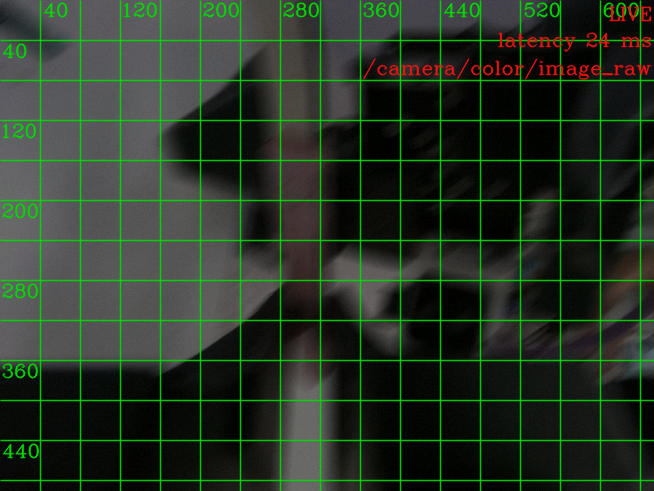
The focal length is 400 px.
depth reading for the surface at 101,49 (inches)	13.1
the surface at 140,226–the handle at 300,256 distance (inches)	10.6
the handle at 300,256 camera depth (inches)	4.5
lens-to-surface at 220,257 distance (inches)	16.1
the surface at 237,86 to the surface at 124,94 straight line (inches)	10.0
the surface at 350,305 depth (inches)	4.9
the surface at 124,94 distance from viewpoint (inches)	13.6
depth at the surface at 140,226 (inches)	13.3
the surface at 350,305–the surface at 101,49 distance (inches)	13.5
